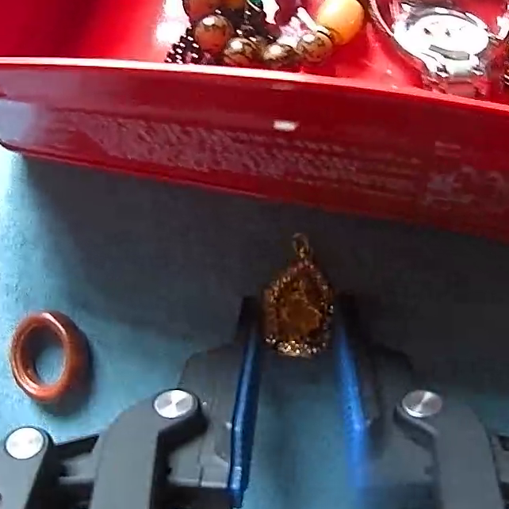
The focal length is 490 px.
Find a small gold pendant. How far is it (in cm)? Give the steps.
Pixel: (297, 306)
Endpoints: (293, 358), (303, 234)
Span in pixels = sqrt((303 - 293)^2 + (358 - 234)^2) = 124 px
Real span ≈ 3.3 cm
Distance = focal length * real span / span in pixels = 490 * 3.3 / 124 = 13.0 cm
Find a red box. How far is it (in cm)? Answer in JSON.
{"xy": [375, 159], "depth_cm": 9.4}
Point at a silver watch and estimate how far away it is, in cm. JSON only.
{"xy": [442, 32], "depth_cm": 13.4}
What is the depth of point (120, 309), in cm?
13.4
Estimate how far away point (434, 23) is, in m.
0.137
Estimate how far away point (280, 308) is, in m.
0.124
